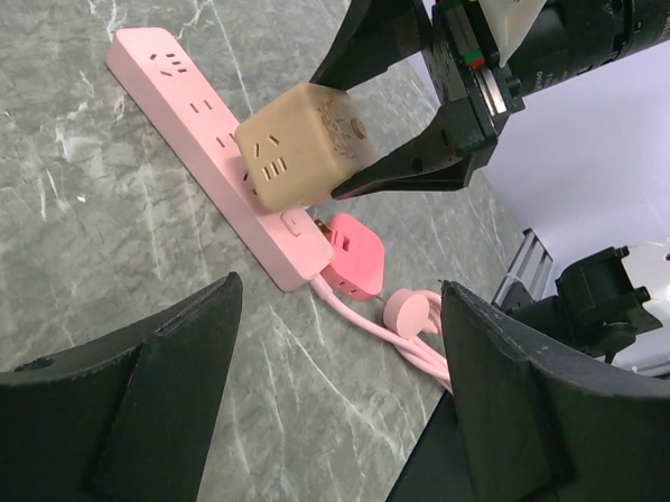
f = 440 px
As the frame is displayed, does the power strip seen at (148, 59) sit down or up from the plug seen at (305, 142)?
up
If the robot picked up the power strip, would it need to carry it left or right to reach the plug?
right
